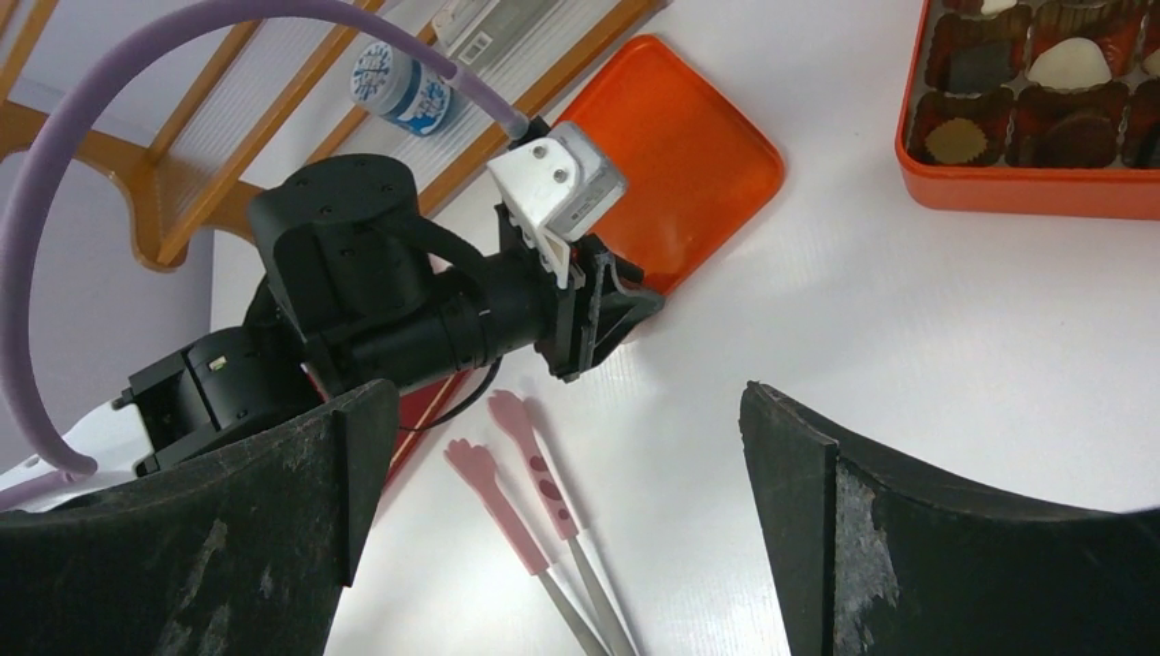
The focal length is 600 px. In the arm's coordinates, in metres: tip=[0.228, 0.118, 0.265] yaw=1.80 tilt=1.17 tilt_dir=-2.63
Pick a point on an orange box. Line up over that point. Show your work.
Orange box: pixel (1004, 183)
Spot straight below the gripper: (816, 432)
Offset right in the picture ~ 0.109 m
Offset up in the picture ~ 0.114 m
Picture right, in the arm's axes = (cos(yaw), sin(yaw)) = (cos(1.80), sin(1.80)) = (-0.227, 0.974)
Picture up, in the arm's axes = (-sin(yaw), cos(yaw)) = (-0.974, -0.227)
Move = offset right * picture right + offset up * picture up = 0.109 * (-0.227, 0.974) + 0.114 * (-0.974, -0.227) = (-0.136, 0.080) m
Goal = tip + move = (0.228, 0.118) + (-0.136, 0.080) = (0.092, 0.198) m
Distance to move = sqrt((-0.136)**2 + 0.080**2) = 0.158 m
Lined up before the move (within 0.02 m)? 0.158 >= 0.02, so no
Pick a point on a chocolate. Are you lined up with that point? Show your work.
Chocolate: pixel (980, 69)
Spot straight below the gripper: (816, 432)
Offset right in the picture ~ 0.106 m
Offset up in the picture ~ 0.187 m
Picture right, in the arm's axes = (cos(yaw), sin(yaw)) = (cos(1.80), sin(1.80)) = (-0.227, 0.974)
Picture up, in the arm's axes = (-sin(yaw), cos(yaw)) = (-0.974, -0.227)
Move = offset right * picture right + offset up * picture up = 0.106 * (-0.227, 0.974) + 0.187 * (-0.974, -0.227) = (-0.206, 0.061) m
Goal = tip + move = (0.228, 0.118) + (-0.206, 0.061) = (0.022, 0.179) m
Distance to move = sqrt((-0.206)**2 + 0.061**2) = 0.215 m
Lined up (within 0.02 m)? 0.215 >= 0.02, so no
